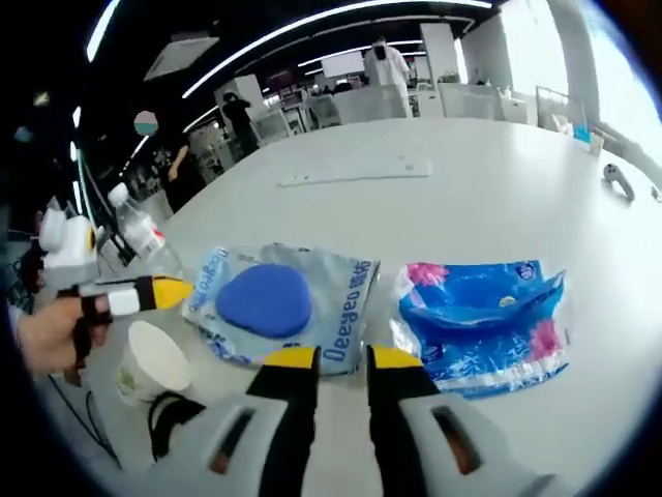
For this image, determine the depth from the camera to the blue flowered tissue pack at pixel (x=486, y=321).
The blue flowered tissue pack at pixel (x=486, y=321) sits about 10.9 centimetres away.
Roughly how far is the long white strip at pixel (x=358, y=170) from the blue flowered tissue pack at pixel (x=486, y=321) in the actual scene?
My estimate is 34.2 centimetres.
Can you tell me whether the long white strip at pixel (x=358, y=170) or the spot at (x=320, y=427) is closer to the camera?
The spot at (x=320, y=427), by the look of it.
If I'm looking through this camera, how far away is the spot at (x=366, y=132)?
The spot at (x=366, y=132) sits about 63.3 centimetres away.
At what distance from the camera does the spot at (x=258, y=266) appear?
Maybe 22.1 centimetres.
